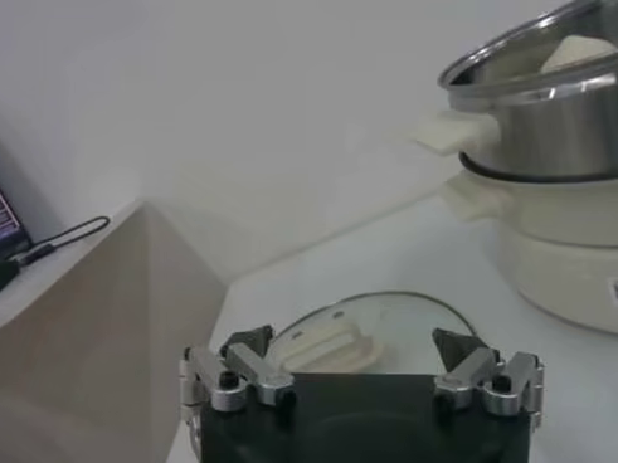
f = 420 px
Estimate the camera's range to point (74, 323).
=> 79 cm
Need depth of point (164, 88) from the camera.
=> 63 cm
Estimate the distance between the camera and point (565, 101).
=> 24 cm
How long would a straight line from point (27, 238) to point (74, 323) be?
=> 20 cm
